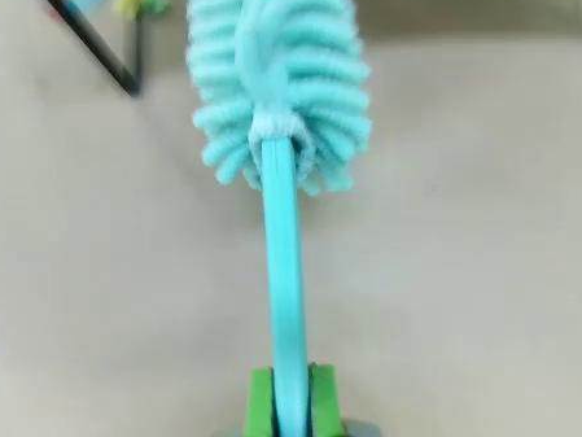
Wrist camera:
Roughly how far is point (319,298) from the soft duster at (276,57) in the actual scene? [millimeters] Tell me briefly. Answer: About 181 millimeters.
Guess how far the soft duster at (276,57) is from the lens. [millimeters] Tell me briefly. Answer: Its depth is about 137 millimeters.
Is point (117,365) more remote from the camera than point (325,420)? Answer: Yes
